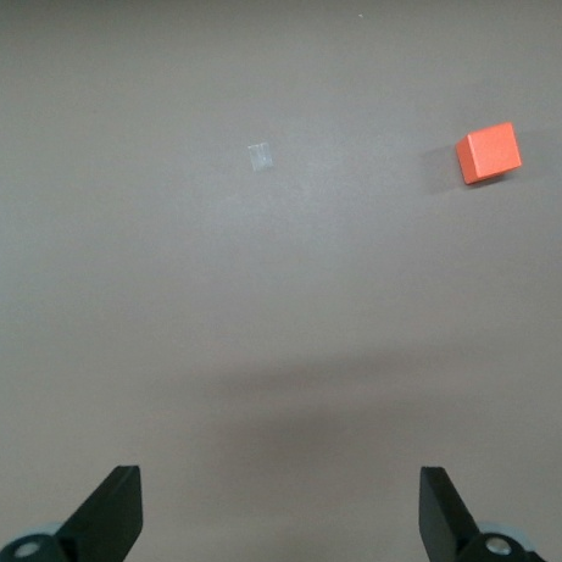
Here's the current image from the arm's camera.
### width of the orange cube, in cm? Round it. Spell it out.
six centimetres

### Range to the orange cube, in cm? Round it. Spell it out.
fifty-one centimetres

